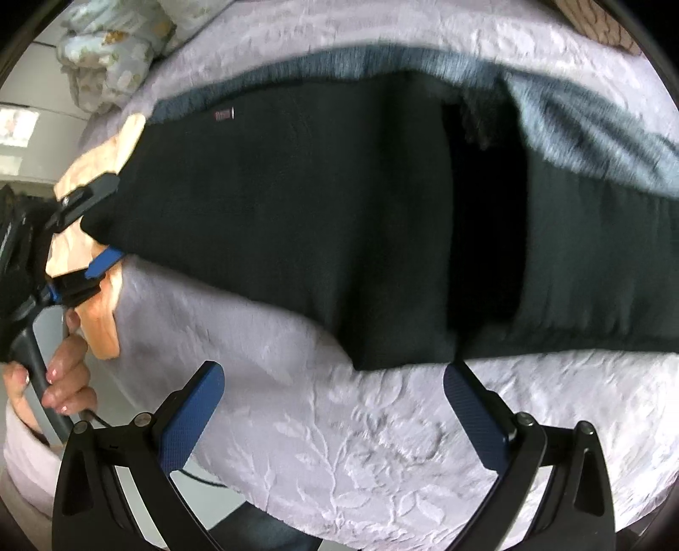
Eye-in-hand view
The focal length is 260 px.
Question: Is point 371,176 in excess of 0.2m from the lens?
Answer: nope

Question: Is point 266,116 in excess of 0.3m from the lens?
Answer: nope

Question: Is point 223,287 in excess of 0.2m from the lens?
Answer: nope

